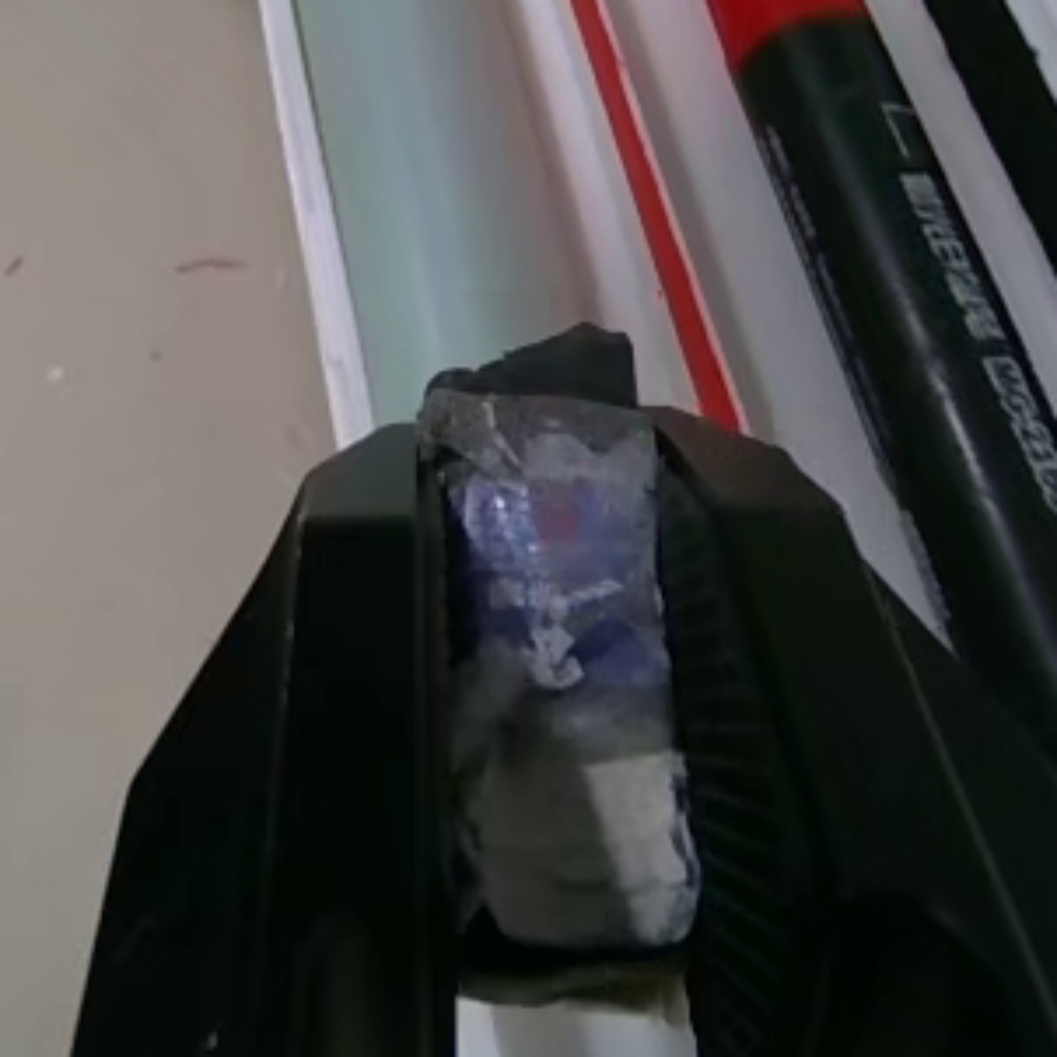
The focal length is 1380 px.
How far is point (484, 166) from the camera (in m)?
0.159
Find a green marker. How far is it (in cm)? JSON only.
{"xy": [456, 267], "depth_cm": 15.2}
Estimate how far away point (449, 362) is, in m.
0.148
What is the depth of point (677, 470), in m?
0.088
